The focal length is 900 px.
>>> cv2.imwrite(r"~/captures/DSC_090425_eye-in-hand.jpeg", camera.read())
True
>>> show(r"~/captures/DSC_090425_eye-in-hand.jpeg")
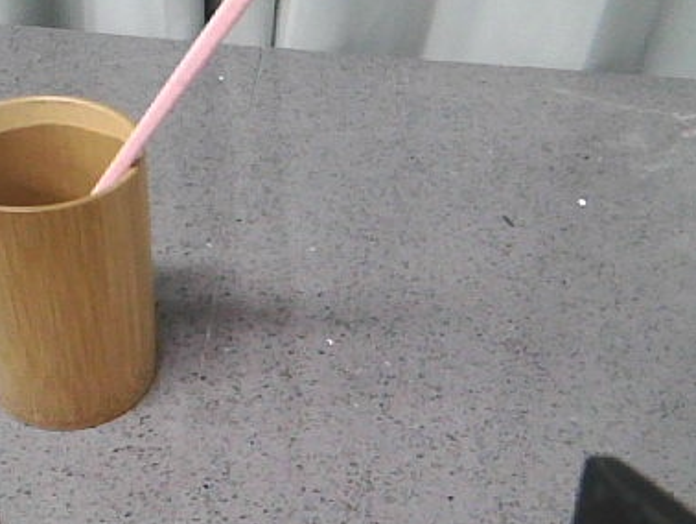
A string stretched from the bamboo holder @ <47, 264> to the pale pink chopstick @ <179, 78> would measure 0.088 metres.
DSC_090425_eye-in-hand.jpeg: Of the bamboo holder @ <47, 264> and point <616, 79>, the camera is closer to the bamboo holder @ <47, 264>.
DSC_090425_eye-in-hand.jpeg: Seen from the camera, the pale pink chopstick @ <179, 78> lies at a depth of 0.316 metres.
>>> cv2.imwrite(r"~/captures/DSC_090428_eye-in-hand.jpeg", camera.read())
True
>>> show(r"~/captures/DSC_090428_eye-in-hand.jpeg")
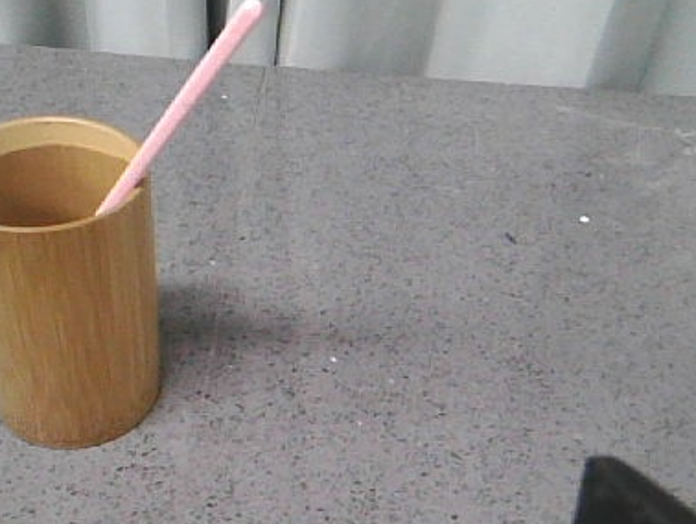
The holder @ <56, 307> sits 0.345 metres from the camera.
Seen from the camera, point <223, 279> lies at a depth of 0.506 metres.
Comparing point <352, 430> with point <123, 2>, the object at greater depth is point <123, 2>.
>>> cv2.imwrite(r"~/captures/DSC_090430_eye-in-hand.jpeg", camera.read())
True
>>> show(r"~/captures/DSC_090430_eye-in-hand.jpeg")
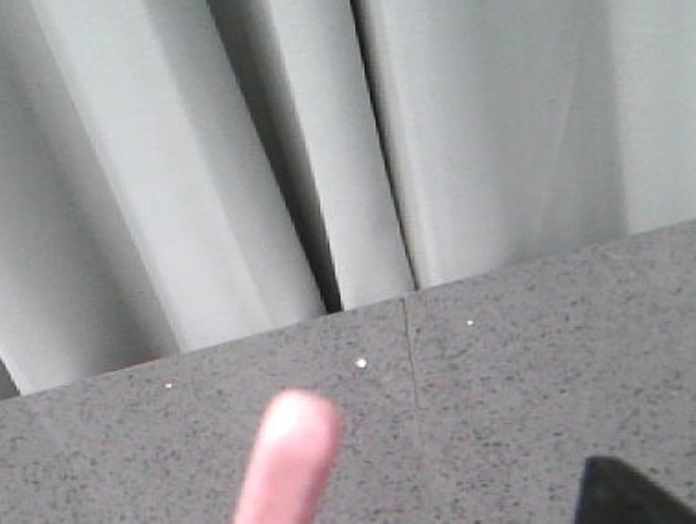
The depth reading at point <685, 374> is 0.381 metres.
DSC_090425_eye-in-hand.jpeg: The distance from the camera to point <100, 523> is 0.373 metres.
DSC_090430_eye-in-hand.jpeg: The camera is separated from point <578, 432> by 0.369 metres.
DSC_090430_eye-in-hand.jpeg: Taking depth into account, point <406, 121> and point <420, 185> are 0.036 metres apart.
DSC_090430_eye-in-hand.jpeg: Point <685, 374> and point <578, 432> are 0.052 metres apart.
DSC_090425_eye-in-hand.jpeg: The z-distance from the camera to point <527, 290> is 0.513 metres.
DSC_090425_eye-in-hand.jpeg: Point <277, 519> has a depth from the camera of 0.384 metres.
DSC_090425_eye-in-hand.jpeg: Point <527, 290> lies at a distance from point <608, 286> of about 0.047 metres.
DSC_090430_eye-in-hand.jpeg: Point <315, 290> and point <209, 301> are 0.060 metres apart.
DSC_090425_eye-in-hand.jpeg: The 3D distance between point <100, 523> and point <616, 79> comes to 0.509 metres.
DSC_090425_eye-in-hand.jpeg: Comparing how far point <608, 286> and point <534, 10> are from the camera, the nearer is point <608, 286>.
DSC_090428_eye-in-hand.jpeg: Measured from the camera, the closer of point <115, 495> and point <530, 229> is point <115, 495>.
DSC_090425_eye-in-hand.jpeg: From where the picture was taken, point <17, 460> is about 0.391 metres away.
